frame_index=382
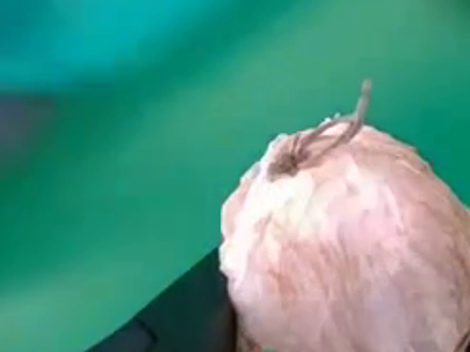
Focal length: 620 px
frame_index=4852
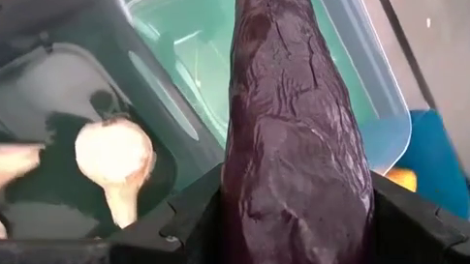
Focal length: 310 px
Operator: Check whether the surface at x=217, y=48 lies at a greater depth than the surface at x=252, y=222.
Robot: Yes
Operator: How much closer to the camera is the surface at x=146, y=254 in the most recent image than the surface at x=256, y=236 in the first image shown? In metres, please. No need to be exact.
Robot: 0.04
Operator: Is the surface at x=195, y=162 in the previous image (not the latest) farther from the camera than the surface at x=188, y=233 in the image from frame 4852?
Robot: Yes
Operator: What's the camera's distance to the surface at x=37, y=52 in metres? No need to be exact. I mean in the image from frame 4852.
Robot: 0.18
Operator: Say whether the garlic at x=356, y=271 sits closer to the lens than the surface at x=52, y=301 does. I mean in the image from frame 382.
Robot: Yes
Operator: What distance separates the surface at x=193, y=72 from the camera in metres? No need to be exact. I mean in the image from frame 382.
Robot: 0.26
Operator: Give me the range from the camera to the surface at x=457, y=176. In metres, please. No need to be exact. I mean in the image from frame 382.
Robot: 0.22
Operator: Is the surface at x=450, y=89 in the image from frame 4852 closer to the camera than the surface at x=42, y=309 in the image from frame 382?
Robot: No
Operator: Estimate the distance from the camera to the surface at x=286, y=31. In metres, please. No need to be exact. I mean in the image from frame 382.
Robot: 0.24
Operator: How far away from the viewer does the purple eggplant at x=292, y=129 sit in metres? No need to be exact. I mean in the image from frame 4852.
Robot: 0.08
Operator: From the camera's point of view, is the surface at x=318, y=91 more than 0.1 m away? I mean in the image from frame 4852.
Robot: No
